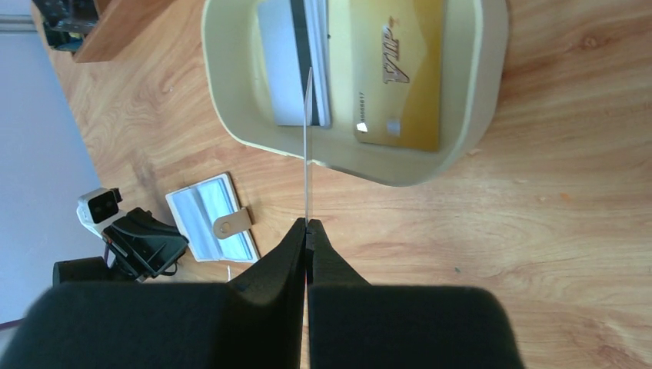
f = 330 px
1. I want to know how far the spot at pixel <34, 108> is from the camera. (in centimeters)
76.1 centimetres.
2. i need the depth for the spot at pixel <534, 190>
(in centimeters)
15.6 centimetres.
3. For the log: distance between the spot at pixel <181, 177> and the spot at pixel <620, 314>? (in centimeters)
44.5 centimetres.
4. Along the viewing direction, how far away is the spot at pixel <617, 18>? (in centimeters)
12.0 centimetres.
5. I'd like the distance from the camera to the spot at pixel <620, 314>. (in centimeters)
14.8 centimetres.
